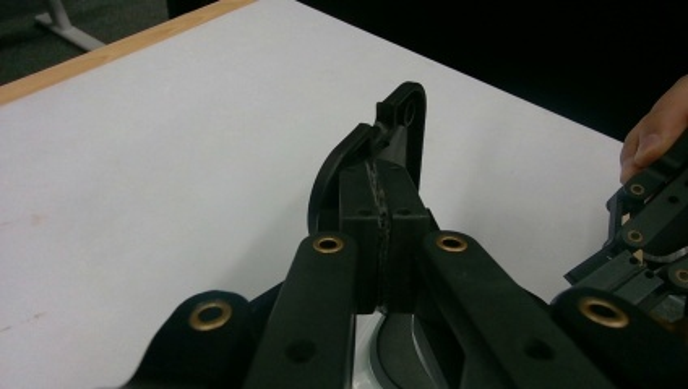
Q1. Which of these two is further from the camera: the point at (54,354), the point at (555,128)?
1: the point at (54,354) 2: the point at (555,128)
A1. 2

Q2. I need to know which of the point at (610,265) and the point at (388,166) is farther from the camera.
1: the point at (388,166) 2: the point at (610,265)
A2. 2

Q3. Is the point at (453,219) less than 50 centimeters from the camera?
1: No 2: Yes
A3. 2

Q4. Where along the depth axis is the point at (672,166), counting from the camera?
1: 15.5 centimeters 2: 8.8 centimeters
A4. 1

Q5. What distance separates the point at (62,75) from the camera?
1: 33.0 centimeters 2: 62.4 centimeters
A5. 1

